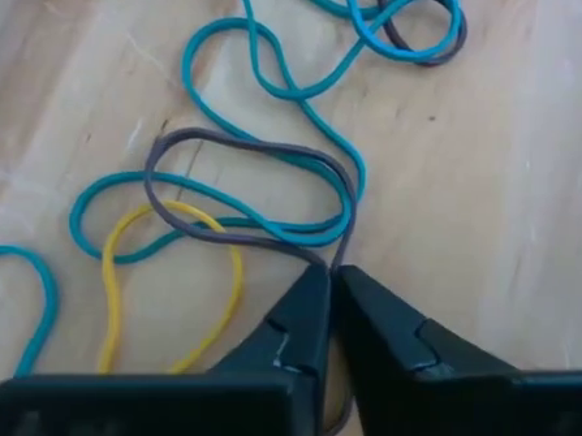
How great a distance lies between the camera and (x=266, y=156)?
0.104 metres

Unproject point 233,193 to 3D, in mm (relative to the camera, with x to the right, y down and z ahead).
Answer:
(-14, -6, 103)

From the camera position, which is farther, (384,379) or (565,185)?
(565,185)

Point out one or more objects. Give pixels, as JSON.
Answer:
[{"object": "yellow band", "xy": [169, 290]}]

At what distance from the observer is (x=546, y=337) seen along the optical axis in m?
0.090

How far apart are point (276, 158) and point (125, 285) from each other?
1.85 inches

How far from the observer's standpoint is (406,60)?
0.342 ft

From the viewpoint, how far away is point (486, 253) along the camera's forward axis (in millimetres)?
94

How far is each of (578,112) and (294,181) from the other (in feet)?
0.234

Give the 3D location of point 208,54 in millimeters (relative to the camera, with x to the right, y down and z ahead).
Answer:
(-21, -43, 110)

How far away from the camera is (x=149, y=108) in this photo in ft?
0.355

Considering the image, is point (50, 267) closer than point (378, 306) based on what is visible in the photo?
No

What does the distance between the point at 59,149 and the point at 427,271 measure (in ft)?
0.311

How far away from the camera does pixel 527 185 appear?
9.7 cm

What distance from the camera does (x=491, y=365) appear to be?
60 millimetres

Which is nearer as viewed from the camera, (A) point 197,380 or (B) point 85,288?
(A) point 197,380

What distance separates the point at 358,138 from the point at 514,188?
0.126ft

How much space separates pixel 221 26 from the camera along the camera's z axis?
0.111m
